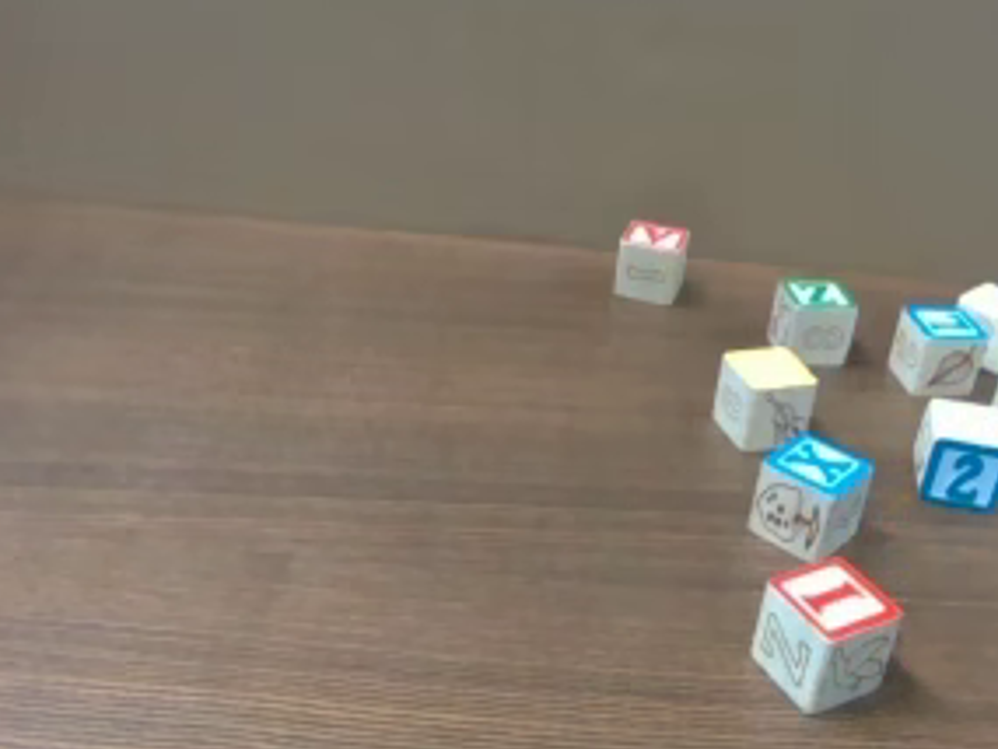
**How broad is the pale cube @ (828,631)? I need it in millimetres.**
47 millimetres

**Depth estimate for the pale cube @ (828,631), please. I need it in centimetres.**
32.5 centimetres

